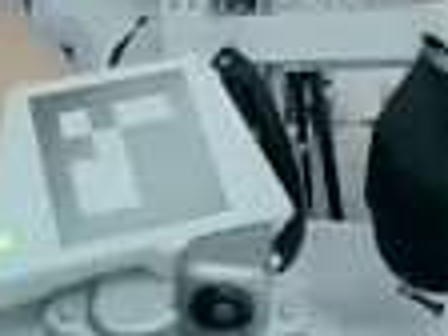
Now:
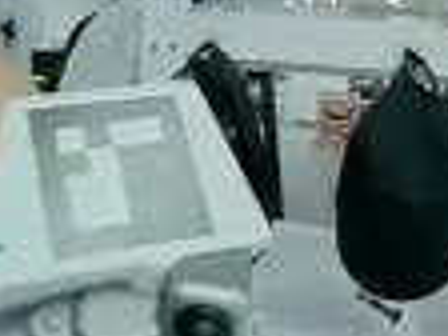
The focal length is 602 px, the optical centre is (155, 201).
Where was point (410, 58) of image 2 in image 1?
[428, 42]
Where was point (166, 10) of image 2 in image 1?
[184, 20]
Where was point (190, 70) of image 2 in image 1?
[211, 76]
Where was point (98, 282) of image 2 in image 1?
moved
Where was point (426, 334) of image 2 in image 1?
out of view
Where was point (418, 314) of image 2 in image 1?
out of view
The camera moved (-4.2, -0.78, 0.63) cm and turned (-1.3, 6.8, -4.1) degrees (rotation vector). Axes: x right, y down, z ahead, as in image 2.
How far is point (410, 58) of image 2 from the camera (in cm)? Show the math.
In image 1: (428, 42)
Lens distortion: too large to triangulate
Depth by eye ≈ 56.4 cm
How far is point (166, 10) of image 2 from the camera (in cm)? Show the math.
In image 1: (184, 20)
Lens distortion: too large to triangulate
Depth by eye ≈ 63.1 cm
